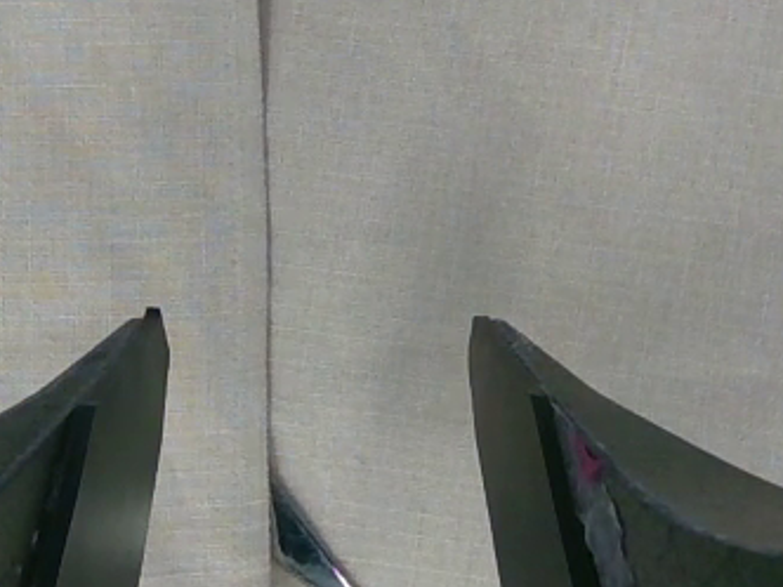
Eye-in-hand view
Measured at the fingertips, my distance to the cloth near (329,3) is 121 mm.
